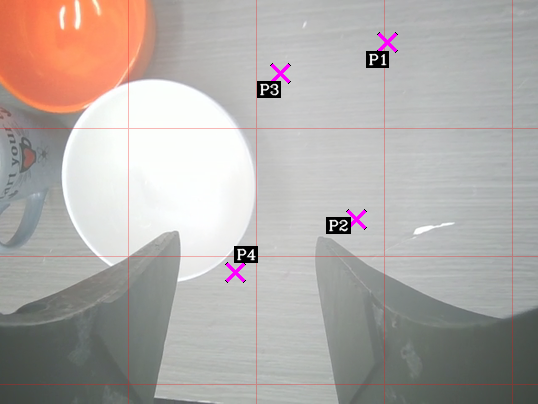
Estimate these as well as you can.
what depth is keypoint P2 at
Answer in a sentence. Its depth is about 263 millimeters.
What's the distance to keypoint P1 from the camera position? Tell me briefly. Somewhere near 244 millimeters.
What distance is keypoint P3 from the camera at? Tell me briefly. Around 254 millimeters.
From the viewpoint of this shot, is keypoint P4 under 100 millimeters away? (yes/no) No
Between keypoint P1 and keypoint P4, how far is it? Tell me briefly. About 194 millimeters.
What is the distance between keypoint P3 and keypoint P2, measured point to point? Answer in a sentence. The distance is about 116 millimeters.
